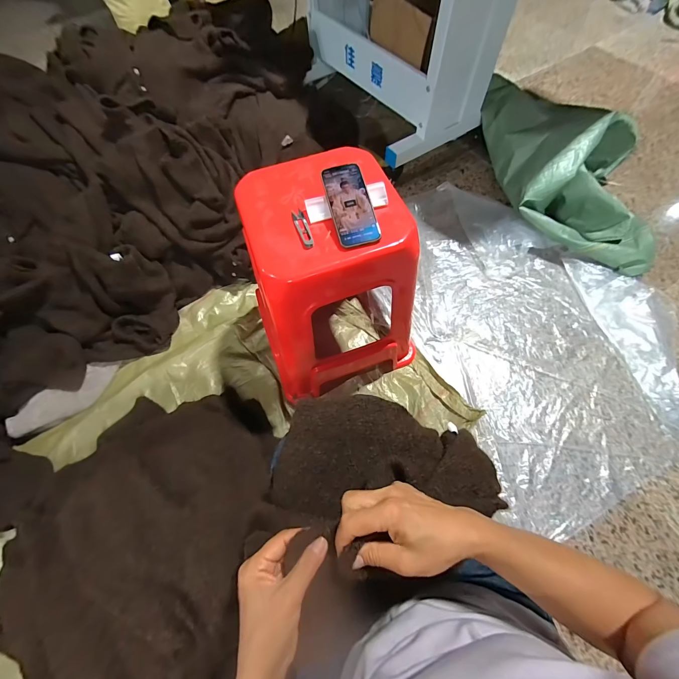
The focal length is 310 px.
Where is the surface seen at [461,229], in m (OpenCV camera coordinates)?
(0.476, -0.429, 1.208)

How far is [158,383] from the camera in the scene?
98.6 cm

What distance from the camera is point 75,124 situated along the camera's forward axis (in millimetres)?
960

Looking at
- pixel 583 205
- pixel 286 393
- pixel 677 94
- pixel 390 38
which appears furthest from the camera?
pixel 677 94

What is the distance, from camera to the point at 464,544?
28.6 cm

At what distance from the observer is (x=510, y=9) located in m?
1.016

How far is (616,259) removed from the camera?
1.103 metres

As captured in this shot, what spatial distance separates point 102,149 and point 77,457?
91.5cm

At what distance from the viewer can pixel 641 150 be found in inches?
56.46

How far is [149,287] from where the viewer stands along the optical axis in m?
0.982

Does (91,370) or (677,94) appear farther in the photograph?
(677,94)

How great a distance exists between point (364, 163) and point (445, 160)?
3.262ft

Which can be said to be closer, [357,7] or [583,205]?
[583,205]

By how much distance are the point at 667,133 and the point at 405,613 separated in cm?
236.0

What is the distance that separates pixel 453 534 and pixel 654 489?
0.941 m

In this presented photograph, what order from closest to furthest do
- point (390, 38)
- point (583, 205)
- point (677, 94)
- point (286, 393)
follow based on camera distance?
1. point (286, 393)
2. point (583, 205)
3. point (390, 38)
4. point (677, 94)

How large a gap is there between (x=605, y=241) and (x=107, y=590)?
171.6cm

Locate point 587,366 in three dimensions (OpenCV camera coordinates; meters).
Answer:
(0.783, 0.085, 0.979)

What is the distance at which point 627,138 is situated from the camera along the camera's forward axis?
1.172 m

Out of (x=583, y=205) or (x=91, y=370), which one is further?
(x=583, y=205)

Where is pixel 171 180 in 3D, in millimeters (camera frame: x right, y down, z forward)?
(-520, -494, 962)

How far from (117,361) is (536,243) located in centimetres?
149.6

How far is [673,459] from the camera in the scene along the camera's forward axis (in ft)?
2.835
